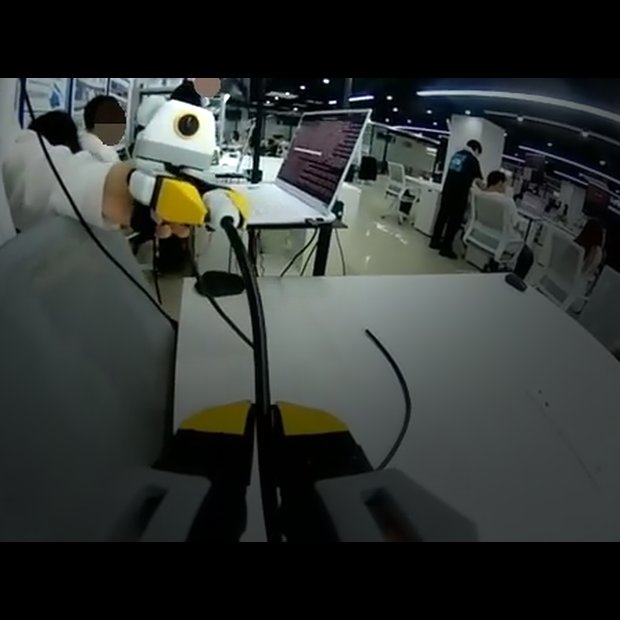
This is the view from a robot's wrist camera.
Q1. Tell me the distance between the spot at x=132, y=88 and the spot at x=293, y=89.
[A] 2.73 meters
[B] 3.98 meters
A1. [A] 2.73 meters

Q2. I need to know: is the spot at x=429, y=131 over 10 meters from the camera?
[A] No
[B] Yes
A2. [A] No

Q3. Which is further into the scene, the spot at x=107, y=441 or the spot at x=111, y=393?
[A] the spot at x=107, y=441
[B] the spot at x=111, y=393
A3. [B] the spot at x=111, y=393

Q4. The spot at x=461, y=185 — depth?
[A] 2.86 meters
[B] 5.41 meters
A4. [A] 2.86 meters

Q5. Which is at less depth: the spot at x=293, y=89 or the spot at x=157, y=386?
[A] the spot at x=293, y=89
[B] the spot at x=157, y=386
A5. [B] the spot at x=157, y=386

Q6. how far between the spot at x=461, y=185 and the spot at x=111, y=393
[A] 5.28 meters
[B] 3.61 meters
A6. [B] 3.61 meters

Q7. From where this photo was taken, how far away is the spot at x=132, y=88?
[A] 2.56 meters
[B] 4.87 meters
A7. [A] 2.56 meters

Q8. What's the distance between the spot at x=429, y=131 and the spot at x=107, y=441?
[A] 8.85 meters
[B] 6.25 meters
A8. [B] 6.25 meters

